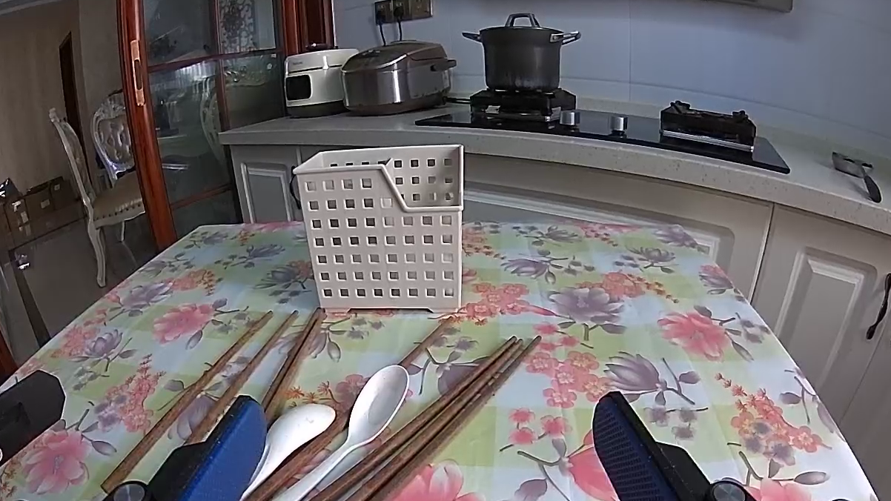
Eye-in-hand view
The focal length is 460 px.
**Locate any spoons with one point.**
(365, 411)

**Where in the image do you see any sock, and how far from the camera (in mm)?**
not in view

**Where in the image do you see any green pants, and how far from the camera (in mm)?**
no green pants visible

